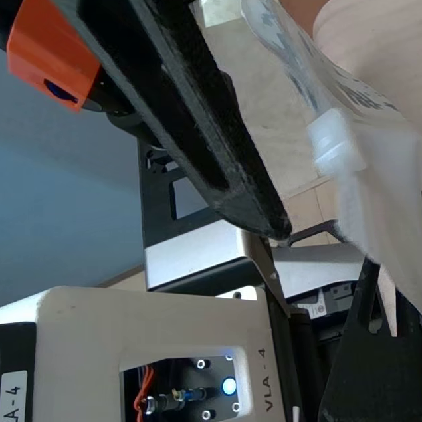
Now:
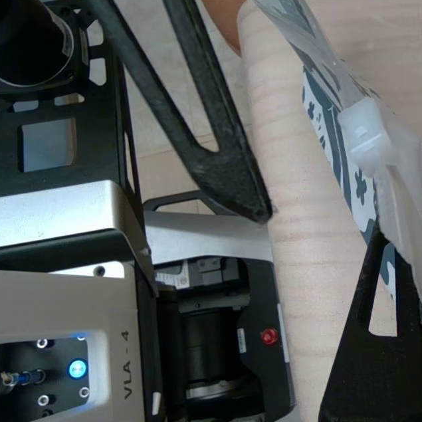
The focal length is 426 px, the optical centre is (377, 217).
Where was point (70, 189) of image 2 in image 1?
[209, 227]
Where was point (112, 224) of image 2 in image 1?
[243, 252]
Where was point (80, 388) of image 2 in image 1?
[233, 403]
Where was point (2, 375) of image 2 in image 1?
[173, 392]
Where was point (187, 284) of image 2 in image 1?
[324, 311]
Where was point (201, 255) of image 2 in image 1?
[332, 282]
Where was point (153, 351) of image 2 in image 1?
[290, 367]
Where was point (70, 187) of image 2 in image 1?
[209, 226]
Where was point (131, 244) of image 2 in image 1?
[261, 269]
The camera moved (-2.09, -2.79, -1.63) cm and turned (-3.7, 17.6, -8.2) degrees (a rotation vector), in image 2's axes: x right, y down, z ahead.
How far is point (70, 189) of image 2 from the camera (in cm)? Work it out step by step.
Match in image 1: (209, 227)
Lens distortion: too large to triangulate
Depth ≈ 43.2 cm
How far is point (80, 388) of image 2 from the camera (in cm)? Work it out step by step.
Match in image 1: (233, 403)
Lens distortion: too large to triangulate
Depth ≈ 41.4 cm
